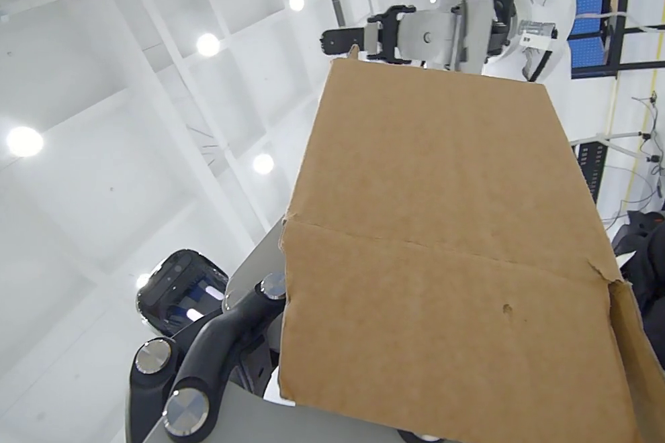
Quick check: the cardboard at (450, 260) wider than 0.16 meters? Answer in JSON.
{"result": false}
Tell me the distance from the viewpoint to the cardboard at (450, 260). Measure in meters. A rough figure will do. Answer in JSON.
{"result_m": 0.07}
